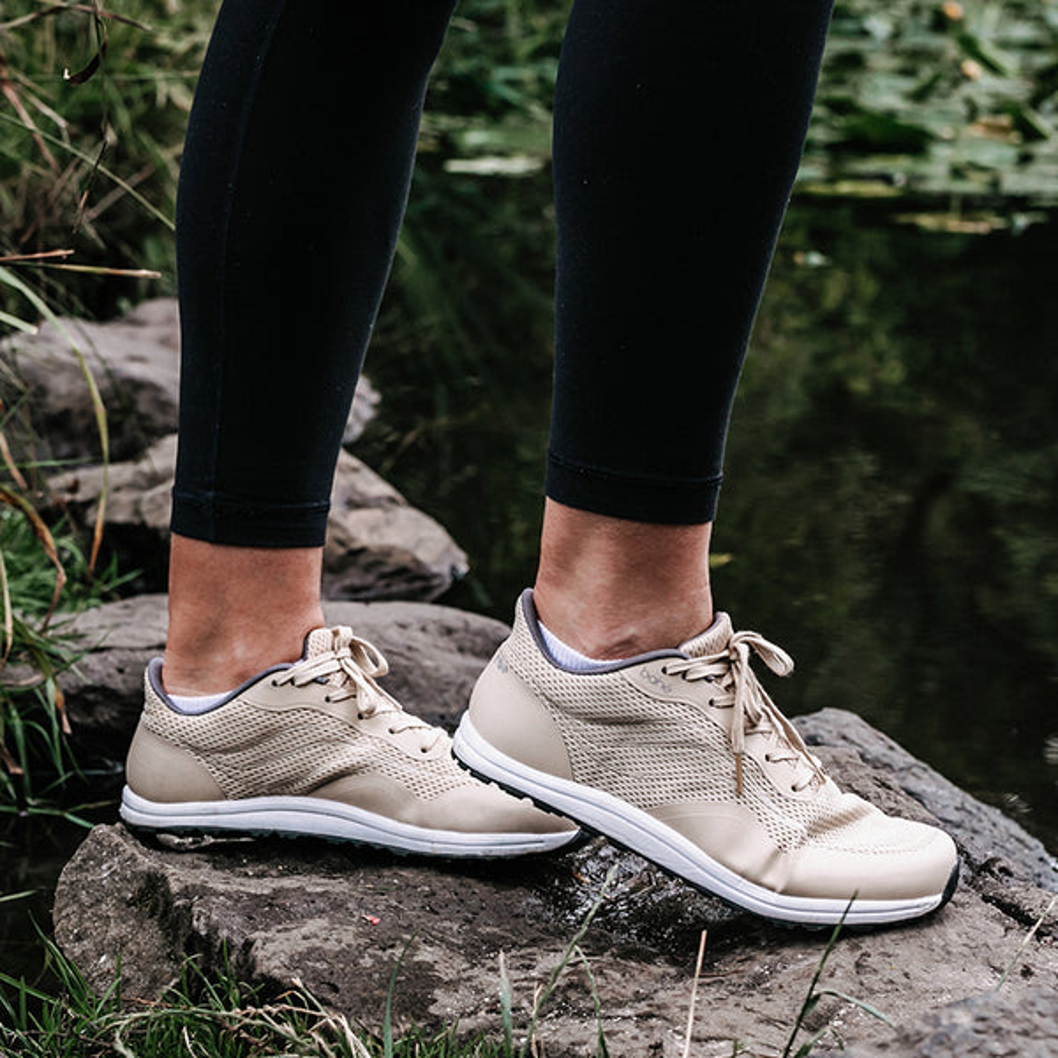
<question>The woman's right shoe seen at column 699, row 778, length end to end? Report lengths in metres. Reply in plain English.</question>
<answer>The maximum extent of the woman's right shoe seen at column 699, row 778 is roughly 0.26 m.</answer>
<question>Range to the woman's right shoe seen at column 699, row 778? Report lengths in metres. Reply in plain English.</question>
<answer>The camera's distance to the woman's right shoe seen at column 699, row 778 comes out to 1.22 m.</answer>
